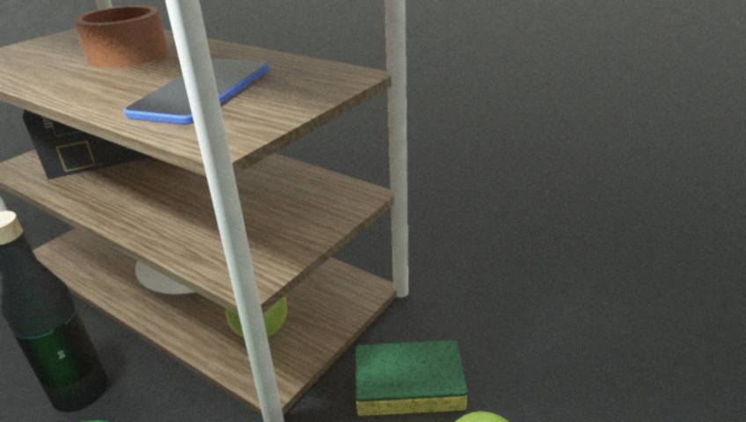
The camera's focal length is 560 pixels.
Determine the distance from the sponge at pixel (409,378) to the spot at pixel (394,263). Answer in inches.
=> approx. 6.6 inches
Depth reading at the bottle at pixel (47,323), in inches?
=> approx. 21.4 inches
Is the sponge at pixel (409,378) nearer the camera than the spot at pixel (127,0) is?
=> yes
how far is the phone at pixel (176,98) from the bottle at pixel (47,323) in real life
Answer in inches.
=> approx. 10.0 inches
